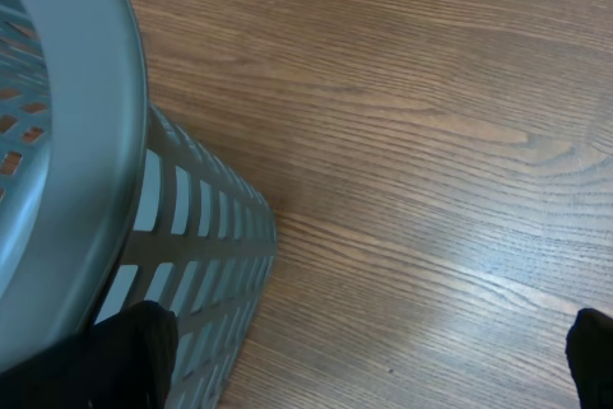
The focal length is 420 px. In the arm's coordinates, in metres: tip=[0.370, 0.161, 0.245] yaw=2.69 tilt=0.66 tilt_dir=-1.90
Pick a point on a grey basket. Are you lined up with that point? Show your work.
Grey basket: at (96, 191)
Spot straight below the gripper: (393, 281)
Gap right in the image ≈ -0.050 m
Gap up in the image ≈ 0.027 m
Image right, in the arm's axes = (cos(yaw), sin(yaw)) = (cos(2.69), sin(2.69)) = (-0.900, 0.436)
Image up, in the arm's axes = (-sin(yaw), cos(yaw)) = (-0.436, -0.900)
Move = gap right × image right + gap up × image up = -0.050 × (-0.900, 0.436) + 0.027 × (-0.436, -0.900) = (0.033, -0.046) m
Goal = tip + move = (0.370, 0.161) + (0.033, -0.046) = (0.403, 0.115) m
Length of the move = √(0.033² + (-0.046)²) = 0.057 m
Lined up (within 0.02 m)? 0.057 ≥ 0.02, so no
